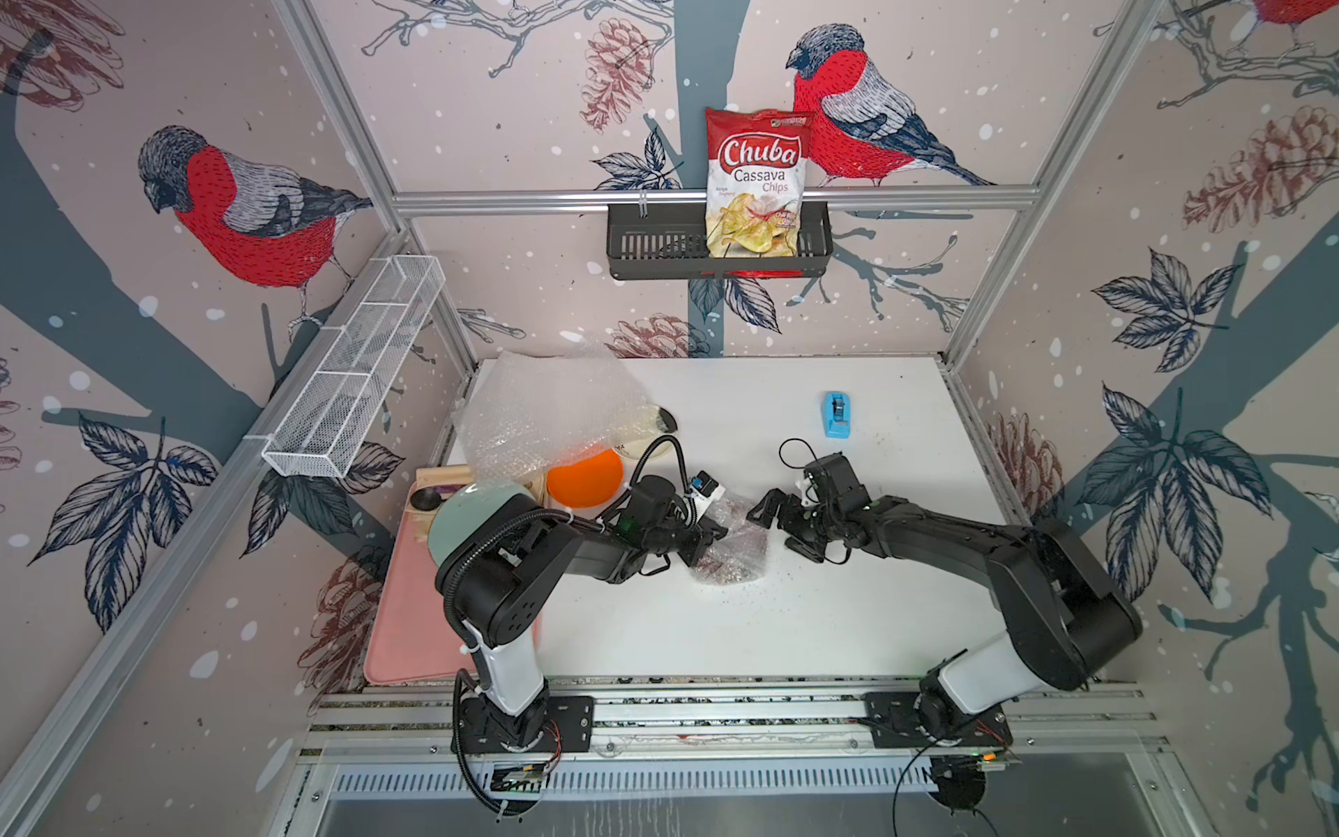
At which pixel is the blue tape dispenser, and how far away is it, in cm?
(838, 411), 108.0 cm
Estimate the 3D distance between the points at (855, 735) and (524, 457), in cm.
72.2
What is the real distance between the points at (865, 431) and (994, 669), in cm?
58.7
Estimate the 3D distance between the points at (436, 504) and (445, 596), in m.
0.565
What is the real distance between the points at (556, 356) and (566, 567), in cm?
77.6
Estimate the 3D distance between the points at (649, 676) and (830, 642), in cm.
30.1
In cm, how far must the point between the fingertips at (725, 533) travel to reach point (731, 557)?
6.3
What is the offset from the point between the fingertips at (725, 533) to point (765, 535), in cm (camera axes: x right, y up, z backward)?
7.3, -0.5, -1.1
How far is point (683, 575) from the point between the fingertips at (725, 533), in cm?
10.3
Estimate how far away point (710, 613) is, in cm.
86.6
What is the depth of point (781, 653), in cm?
82.3
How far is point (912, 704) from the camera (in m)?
0.757
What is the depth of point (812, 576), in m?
0.892
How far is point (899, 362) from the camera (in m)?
1.225
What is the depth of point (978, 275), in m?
1.093
